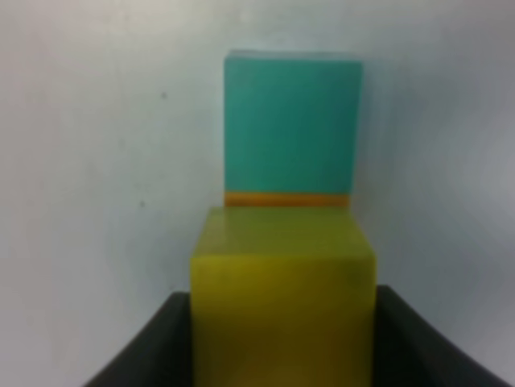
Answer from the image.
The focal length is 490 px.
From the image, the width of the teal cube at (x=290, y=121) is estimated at 4.4cm.
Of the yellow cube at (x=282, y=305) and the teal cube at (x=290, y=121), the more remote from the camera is the teal cube.
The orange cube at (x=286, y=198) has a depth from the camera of 17.0cm.
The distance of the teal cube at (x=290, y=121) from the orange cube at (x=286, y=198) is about 2.7cm.
